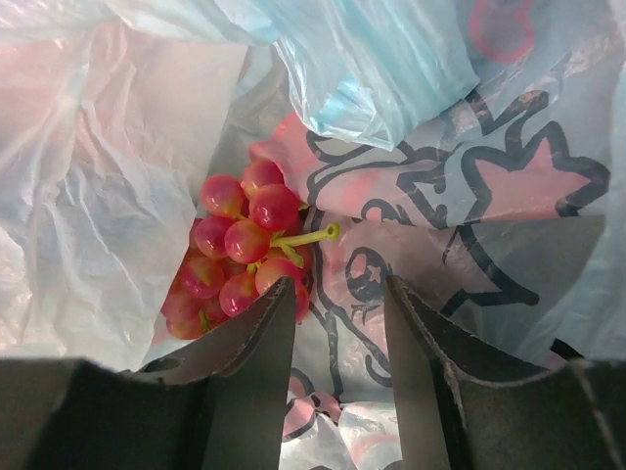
Can you tell how far the surface at (x=572, y=23) is from the camera?
3.8 inches.

Depth comparison between the surface at (x=169, y=271) and the surface at (x=564, y=127): which is farther?
The surface at (x=169, y=271).

What's the spatial distance between the surface at (x=572, y=23) and the surface at (x=85, y=238)?
6.2 inches.

